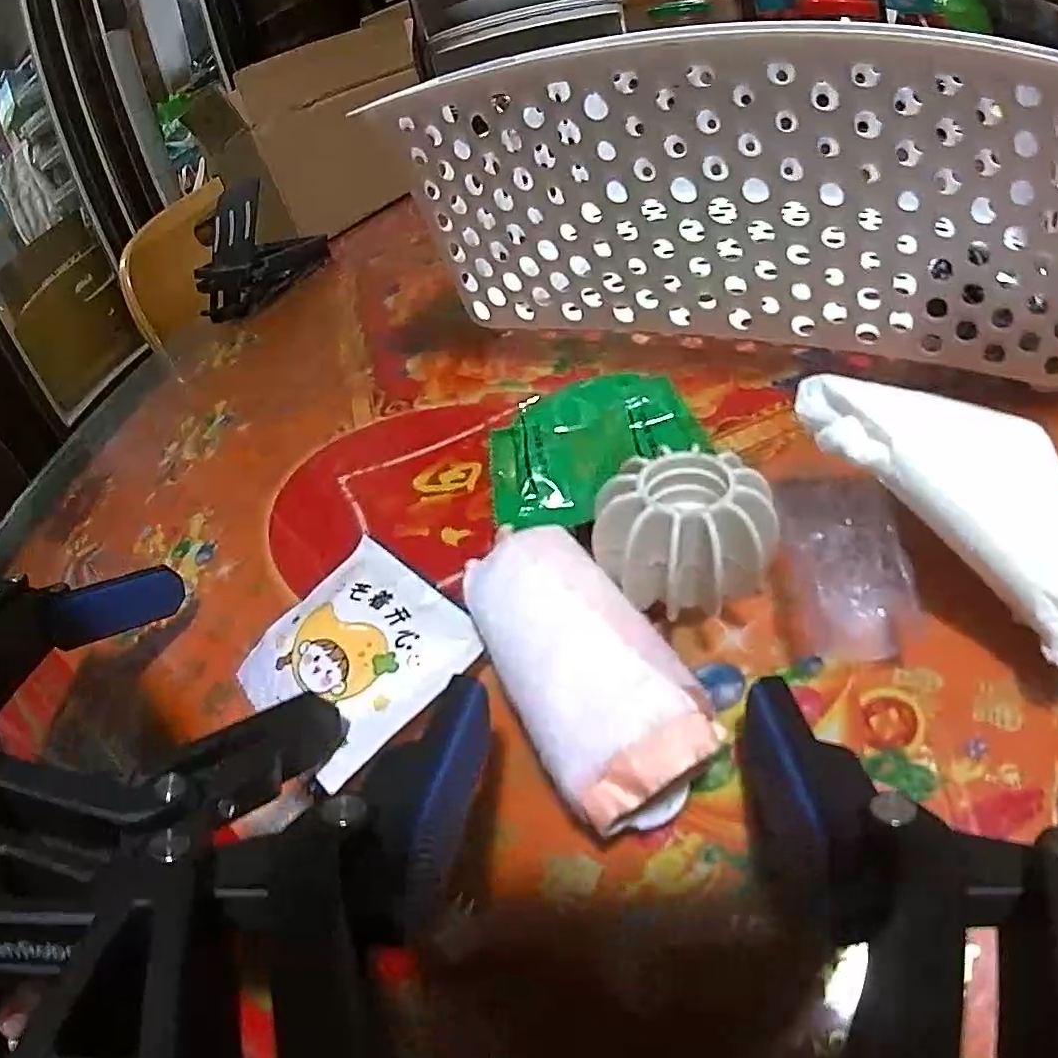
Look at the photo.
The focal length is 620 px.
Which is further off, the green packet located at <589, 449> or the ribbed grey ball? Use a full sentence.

In this photo, of the green packet located at <589, 449> and the ribbed grey ball, the more distant one is the green packet.

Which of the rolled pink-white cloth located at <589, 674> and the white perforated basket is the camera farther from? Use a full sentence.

Of the rolled pink-white cloth located at <589, 674> and the white perforated basket, the camera is farther from the white perforated basket.

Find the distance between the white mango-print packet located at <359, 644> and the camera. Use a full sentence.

Measured from the camera, the white mango-print packet located at <359, 644> is 15.3 cm away.

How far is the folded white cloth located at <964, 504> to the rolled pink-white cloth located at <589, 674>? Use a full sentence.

The folded white cloth located at <964, 504> and the rolled pink-white cloth located at <589, 674> are 9.1 cm apart.

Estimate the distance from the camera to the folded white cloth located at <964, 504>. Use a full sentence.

The range from the camera to the folded white cloth located at <964, 504> is 12.4 cm.

